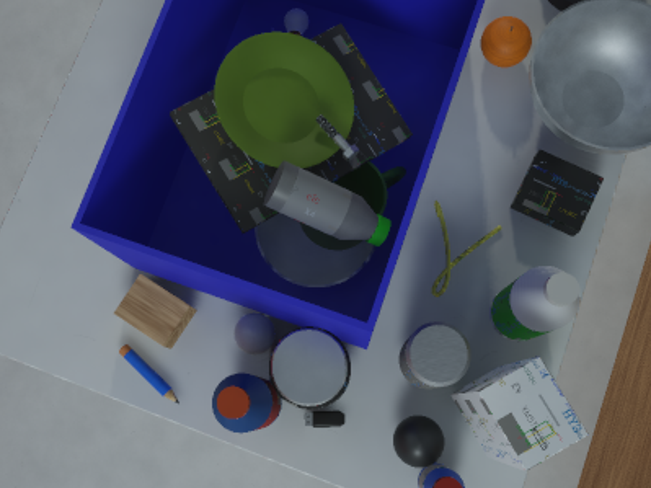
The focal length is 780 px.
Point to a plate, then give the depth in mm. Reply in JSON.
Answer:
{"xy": [283, 98], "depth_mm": 813}

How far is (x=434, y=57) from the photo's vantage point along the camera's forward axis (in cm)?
98.4

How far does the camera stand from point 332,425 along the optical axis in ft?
2.92

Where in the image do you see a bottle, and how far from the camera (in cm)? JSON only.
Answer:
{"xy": [535, 304], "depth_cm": 75.3}

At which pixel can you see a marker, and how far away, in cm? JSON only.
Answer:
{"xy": [147, 372], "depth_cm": 90.3}

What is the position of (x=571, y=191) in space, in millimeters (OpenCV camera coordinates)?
(287, -61, 916)

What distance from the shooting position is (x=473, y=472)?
2.898 ft

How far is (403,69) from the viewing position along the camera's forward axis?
982mm

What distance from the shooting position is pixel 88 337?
3.045 ft

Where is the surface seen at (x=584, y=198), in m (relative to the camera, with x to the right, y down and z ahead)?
(0.302, -0.053, 0.914)

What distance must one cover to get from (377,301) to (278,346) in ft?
0.52

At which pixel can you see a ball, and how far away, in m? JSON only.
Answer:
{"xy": [418, 441], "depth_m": 0.837}

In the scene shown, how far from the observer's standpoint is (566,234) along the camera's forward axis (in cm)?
93.6

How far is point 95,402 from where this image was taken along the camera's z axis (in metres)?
1.75

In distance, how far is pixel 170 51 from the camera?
0.81 metres
